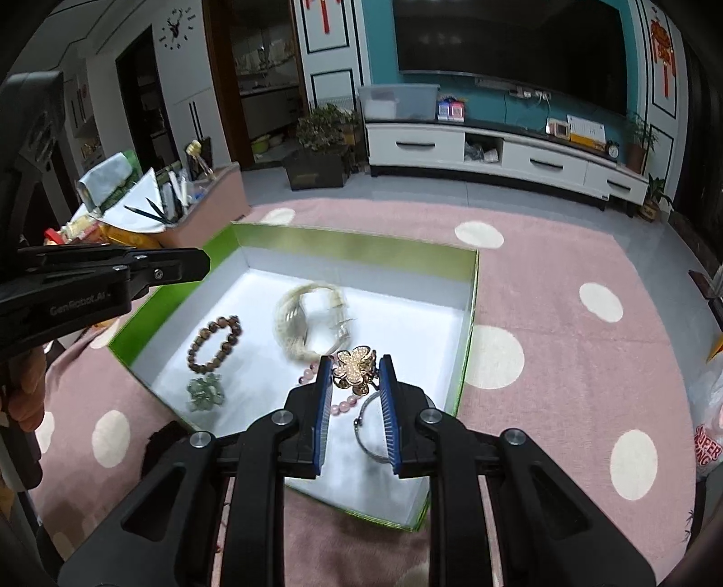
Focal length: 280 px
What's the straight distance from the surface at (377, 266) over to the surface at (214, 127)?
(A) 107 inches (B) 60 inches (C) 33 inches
A
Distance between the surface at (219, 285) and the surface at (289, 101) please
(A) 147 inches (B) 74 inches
A
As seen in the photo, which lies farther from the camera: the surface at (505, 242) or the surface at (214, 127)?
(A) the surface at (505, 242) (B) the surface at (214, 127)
B
